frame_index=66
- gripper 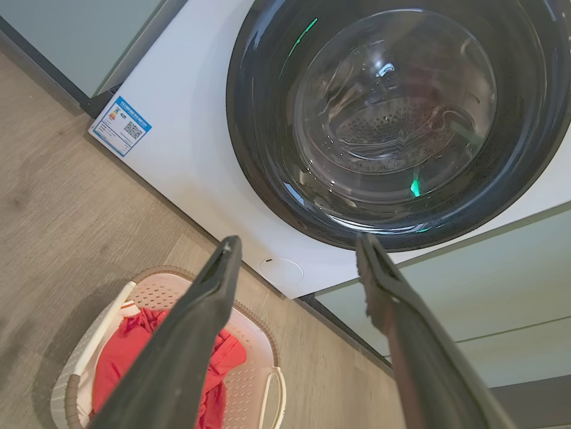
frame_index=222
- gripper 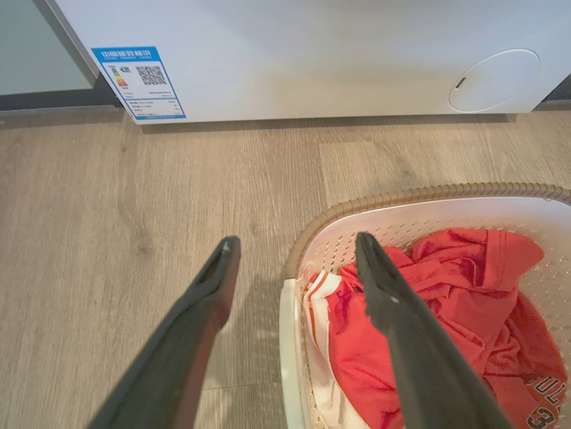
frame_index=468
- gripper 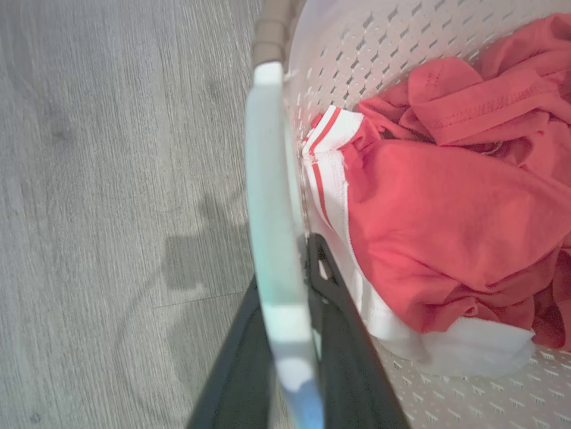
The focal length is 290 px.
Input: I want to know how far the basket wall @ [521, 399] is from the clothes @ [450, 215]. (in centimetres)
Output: Around 11.4 centimetres.
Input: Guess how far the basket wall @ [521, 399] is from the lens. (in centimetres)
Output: Around 15.6 centimetres.
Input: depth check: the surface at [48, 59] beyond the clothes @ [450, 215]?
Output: Yes.
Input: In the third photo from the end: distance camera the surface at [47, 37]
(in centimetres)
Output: Around 46.0 centimetres.
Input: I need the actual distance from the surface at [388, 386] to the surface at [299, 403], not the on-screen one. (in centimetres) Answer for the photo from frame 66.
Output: Around 54.7 centimetres.
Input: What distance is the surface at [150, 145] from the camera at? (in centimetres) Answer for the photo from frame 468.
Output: Around 25.8 centimetres.
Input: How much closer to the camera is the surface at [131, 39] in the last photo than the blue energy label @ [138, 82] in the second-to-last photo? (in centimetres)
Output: 8.4 centimetres.
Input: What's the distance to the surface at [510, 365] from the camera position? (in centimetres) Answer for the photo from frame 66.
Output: Around 93.7 centimetres.
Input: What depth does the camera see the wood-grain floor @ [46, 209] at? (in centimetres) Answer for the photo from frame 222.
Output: Around 40.3 centimetres.
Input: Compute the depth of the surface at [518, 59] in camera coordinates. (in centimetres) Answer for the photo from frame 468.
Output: Around 15.3 centimetres.
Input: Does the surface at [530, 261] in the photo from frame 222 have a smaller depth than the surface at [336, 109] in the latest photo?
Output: No.
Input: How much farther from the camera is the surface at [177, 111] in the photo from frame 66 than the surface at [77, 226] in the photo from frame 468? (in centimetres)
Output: 22.5 centimetres.
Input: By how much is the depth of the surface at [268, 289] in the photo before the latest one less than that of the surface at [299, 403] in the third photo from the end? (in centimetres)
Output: 37.1 centimetres.
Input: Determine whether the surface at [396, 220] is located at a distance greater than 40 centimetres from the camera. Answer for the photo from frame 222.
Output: No.
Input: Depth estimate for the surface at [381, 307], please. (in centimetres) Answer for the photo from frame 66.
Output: Around 7.9 centimetres.
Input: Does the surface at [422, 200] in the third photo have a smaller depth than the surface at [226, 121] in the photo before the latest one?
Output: Yes.
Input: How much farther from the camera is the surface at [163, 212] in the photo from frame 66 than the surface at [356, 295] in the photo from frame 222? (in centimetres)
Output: 34.9 centimetres.
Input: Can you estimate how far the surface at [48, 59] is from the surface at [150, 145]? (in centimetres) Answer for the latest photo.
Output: Around 12.3 centimetres.
